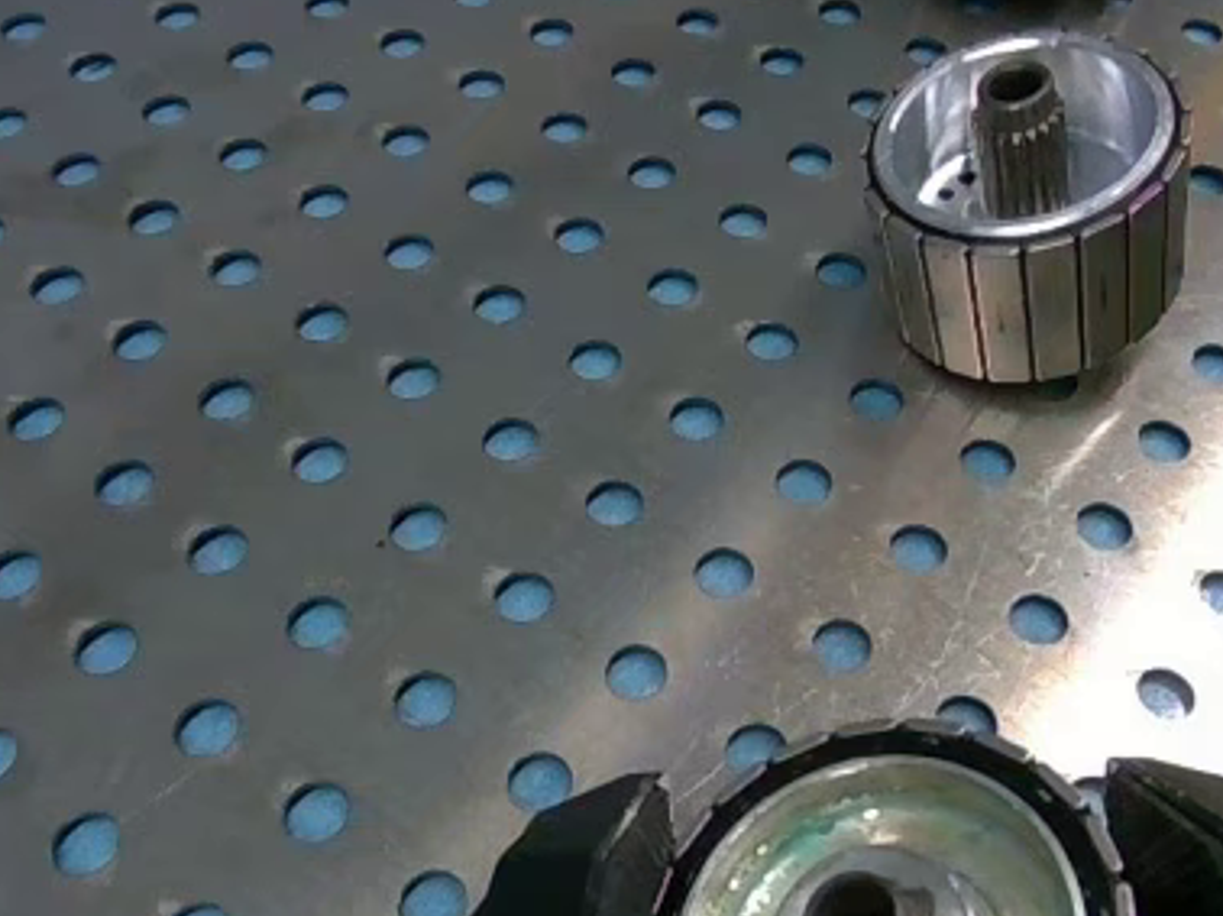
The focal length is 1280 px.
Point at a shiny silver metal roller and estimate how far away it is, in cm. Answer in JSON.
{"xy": [1030, 166], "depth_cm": 14.7}
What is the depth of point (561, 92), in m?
0.194
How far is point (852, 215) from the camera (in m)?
0.179
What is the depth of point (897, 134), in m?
0.155
